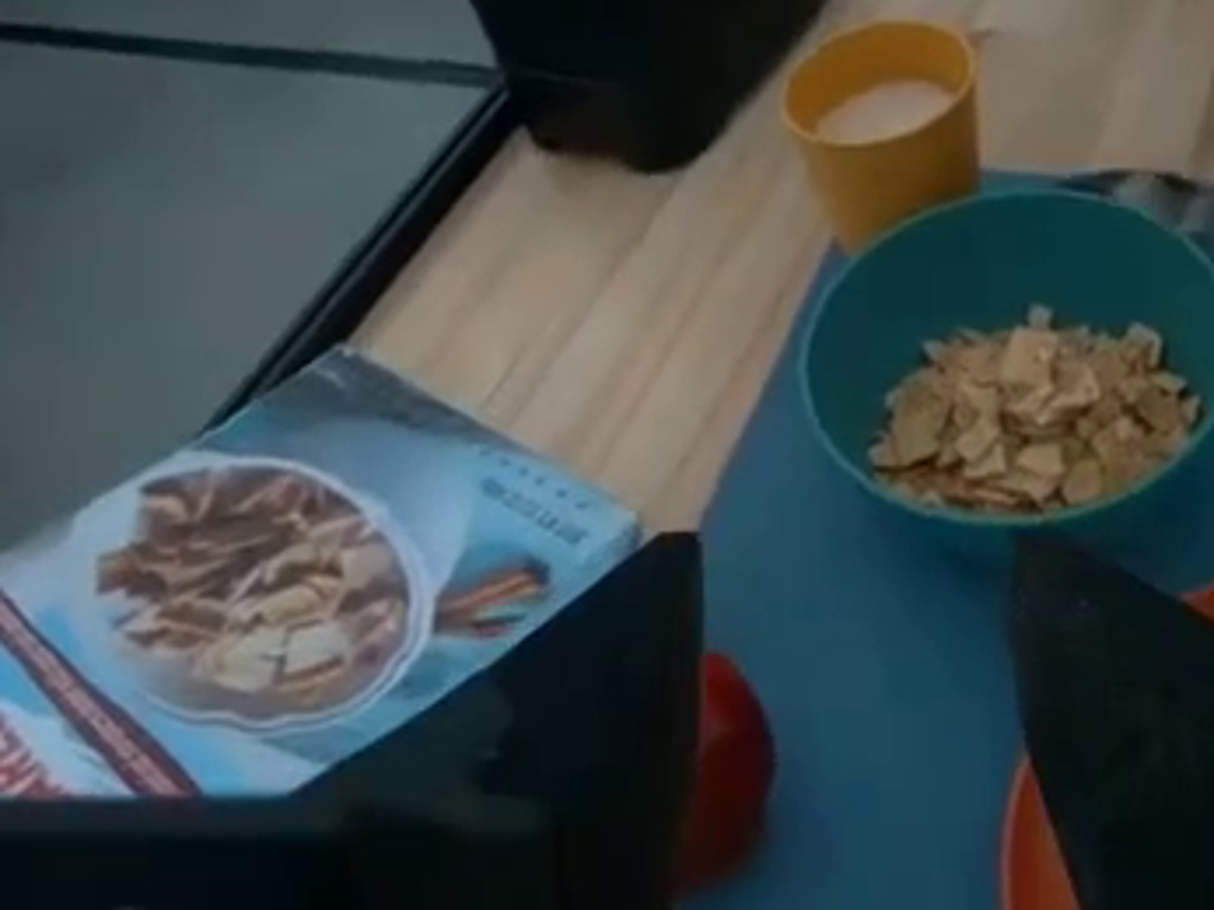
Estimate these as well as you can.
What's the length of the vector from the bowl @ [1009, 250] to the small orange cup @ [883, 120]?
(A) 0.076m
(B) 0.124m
A
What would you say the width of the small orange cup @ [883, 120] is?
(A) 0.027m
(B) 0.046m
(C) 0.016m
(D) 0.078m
D
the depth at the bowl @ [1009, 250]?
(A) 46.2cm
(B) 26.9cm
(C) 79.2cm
A
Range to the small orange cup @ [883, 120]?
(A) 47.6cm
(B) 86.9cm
A
